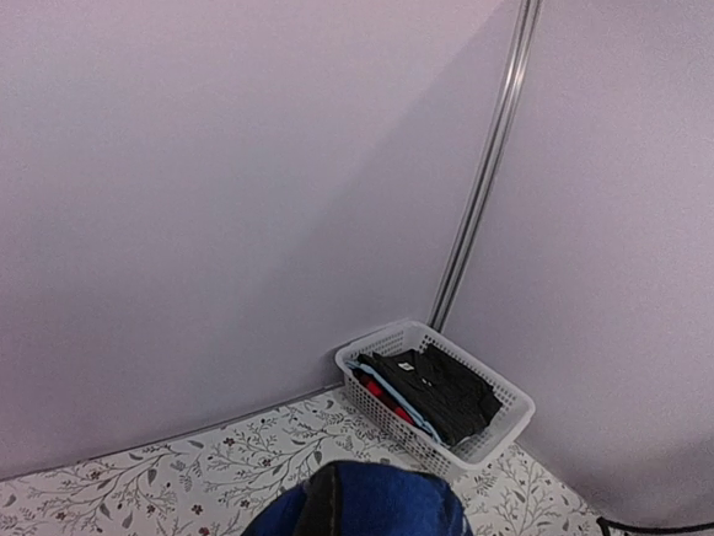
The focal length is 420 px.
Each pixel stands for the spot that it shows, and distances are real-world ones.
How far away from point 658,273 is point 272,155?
2.113ft

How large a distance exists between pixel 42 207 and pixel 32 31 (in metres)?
0.19

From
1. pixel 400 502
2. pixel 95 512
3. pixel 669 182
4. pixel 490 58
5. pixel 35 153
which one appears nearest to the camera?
pixel 400 502

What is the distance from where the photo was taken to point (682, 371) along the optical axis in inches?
22.01

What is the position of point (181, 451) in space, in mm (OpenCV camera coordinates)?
(-288, 304, 604)

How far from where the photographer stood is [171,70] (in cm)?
38.8

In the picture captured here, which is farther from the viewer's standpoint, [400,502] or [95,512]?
[95,512]

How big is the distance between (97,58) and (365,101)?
0.36m

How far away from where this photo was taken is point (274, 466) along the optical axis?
2.068 feet

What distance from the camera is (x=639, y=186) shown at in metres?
0.60

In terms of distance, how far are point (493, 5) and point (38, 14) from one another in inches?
27.46

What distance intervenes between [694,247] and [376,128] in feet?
1.82

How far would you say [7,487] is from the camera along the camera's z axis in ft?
1.39

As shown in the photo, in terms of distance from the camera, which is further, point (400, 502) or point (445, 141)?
point (445, 141)

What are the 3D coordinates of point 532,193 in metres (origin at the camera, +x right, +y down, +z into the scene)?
(0.345, -0.145, 0.766)

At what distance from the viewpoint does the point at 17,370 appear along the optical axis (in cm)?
40.9

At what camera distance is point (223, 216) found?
0.52 metres

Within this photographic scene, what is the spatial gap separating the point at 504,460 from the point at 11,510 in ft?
2.85

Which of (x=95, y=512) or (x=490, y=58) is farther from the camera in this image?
(x=490, y=58)

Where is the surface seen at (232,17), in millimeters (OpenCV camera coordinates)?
(-137, -281, 398)

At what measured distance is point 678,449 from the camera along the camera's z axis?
0.56 metres

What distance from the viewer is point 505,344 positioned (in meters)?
0.86

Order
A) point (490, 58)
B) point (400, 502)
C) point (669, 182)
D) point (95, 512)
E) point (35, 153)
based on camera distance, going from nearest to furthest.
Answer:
point (400, 502) < point (35, 153) < point (95, 512) < point (669, 182) < point (490, 58)
